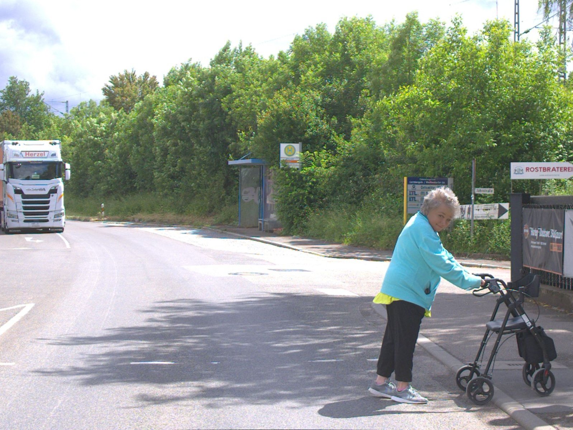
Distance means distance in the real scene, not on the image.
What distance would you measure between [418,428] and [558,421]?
918 mm

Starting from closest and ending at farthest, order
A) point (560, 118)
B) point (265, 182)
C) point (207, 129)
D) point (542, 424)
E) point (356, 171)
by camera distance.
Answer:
point (542, 424)
point (560, 118)
point (356, 171)
point (265, 182)
point (207, 129)

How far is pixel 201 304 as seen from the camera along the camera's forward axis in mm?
16852

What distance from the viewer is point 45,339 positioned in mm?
12569

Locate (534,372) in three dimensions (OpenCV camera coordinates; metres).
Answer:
(1.81, 1.14, 8.98)

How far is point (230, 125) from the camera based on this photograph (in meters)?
62.3

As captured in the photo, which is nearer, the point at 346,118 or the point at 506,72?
the point at 506,72

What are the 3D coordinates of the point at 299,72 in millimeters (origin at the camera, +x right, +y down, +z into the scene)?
(531, -5747, 49855)

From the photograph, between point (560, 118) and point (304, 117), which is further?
point (304, 117)

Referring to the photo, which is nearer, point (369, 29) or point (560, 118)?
point (560, 118)

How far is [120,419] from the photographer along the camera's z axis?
8.31 m

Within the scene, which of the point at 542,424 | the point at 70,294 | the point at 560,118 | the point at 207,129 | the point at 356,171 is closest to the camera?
the point at 542,424

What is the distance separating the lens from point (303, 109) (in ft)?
152

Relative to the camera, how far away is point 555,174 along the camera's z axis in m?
33.5

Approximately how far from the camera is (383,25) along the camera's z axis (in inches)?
1974

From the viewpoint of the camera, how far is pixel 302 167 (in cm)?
4562

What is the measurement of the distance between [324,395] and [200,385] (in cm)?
107

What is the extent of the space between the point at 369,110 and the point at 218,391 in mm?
37852

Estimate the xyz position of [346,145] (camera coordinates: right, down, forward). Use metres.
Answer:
(2.25, -2.62, 46.46)

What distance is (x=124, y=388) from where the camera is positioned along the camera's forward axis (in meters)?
9.49

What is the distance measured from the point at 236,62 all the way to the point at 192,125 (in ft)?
13.2

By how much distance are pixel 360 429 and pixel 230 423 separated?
33.9 inches

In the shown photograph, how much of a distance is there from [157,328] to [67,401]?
16.1 feet
